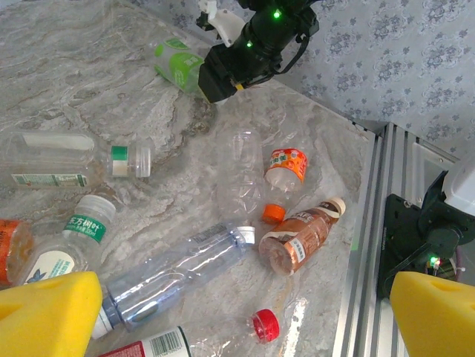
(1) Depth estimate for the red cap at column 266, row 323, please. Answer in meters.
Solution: About 0.309 meters
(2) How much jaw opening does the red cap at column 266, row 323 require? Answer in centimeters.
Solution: About 2.6 centimeters
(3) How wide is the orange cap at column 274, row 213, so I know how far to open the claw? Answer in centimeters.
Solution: About 2.8 centimeters
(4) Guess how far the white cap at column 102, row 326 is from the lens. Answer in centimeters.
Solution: About 27.1 centimeters
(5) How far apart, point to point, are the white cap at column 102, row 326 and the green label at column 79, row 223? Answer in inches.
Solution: About 4.1 inches
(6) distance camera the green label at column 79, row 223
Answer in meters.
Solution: About 0.304 meters
